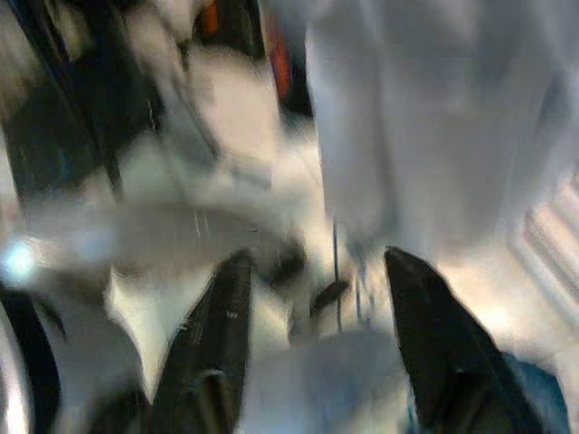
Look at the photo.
<question>pixel (121, 93) or pixel (469, 392) nearer to camera
Answer in a sentence.</question>
<answer>Pixel (469, 392) is nearer the lens.</answer>
<question>pixel (198, 339) or pixel (84, 144) nearer to camera
Answer in a sentence.</question>
<answer>Pixel (198, 339) is nearer the lens.</answer>
<question>pixel (170, 357) or pixel (16, 148) nearer to camera
Answer in a sentence.</question>
<answer>Pixel (170, 357) is nearer the lens.</answer>
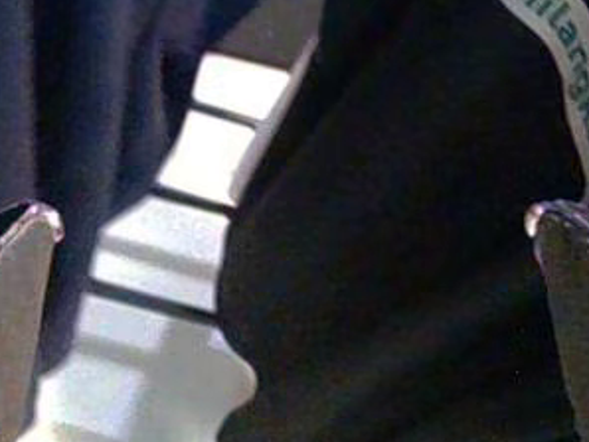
<question>pixel (6, 281) or pixel (151, 403) nearer to camera
Answer in a sentence.</question>
<answer>Pixel (6, 281) is nearer the lens.</answer>
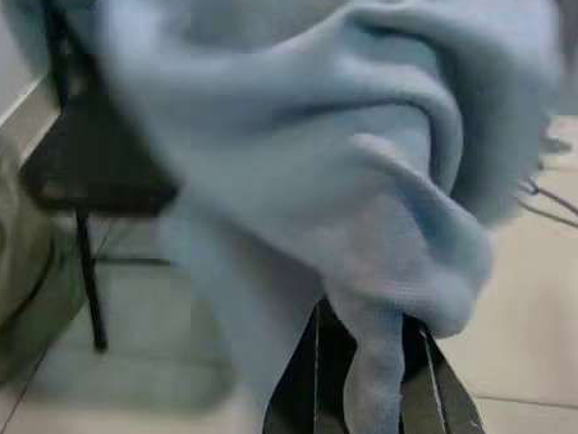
<question>pixel (4, 217) or pixel (395, 355) nearer to camera
Answer in a sentence.</question>
<answer>Pixel (395, 355) is nearer the lens.</answer>
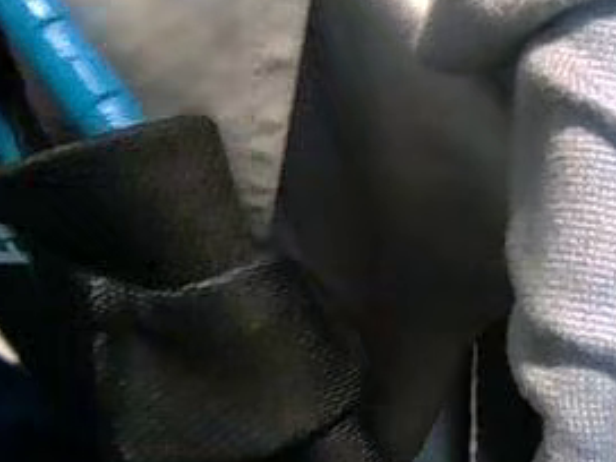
<question>pixel (225, 227) or pixel (551, 5) nearer to camera
Answer in a sentence.</question>
<answer>Pixel (551, 5) is nearer the lens.</answer>
